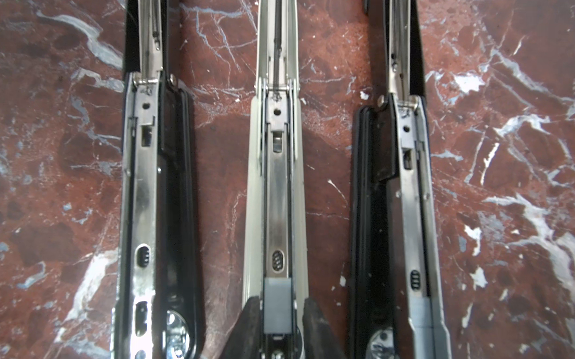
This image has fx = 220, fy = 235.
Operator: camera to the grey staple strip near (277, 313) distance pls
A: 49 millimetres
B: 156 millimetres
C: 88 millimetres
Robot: C
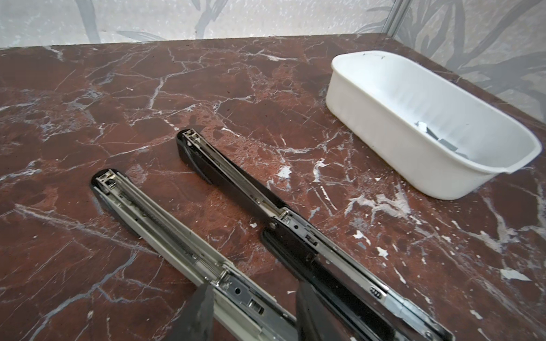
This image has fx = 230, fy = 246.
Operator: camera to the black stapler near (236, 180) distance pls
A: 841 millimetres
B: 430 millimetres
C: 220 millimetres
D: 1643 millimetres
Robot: C
